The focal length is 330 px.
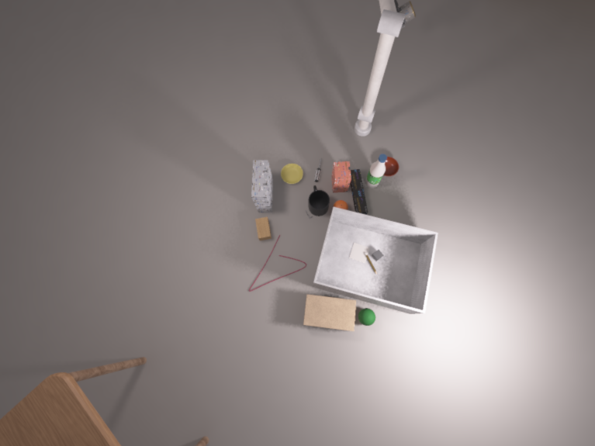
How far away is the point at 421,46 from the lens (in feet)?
5.515

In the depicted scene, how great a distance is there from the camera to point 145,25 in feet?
5.849

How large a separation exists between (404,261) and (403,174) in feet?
1.288

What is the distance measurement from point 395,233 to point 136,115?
1.350 meters

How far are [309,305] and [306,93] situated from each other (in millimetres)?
1023

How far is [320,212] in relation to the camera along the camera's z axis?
1.398 meters

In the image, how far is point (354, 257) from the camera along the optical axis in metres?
1.378

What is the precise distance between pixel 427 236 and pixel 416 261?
135 millimetres

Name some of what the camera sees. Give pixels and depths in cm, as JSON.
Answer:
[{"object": "box", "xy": [262, 186], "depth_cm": 127.5}, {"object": "bottle", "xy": [376, 171], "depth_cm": 132.7}]

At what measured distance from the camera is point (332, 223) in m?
1.426

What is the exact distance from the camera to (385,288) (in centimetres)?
133.9

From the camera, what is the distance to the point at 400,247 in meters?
1.385

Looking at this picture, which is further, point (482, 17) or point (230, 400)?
point (482, 17)

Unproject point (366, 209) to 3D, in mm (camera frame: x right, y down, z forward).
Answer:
(294, -56, 1401)

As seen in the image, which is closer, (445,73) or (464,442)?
(464,442)

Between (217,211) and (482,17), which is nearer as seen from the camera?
(217,211)

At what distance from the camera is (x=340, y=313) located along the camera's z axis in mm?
1251

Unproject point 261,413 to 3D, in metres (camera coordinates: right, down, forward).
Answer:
(-0.135, 0.707, 1.229)
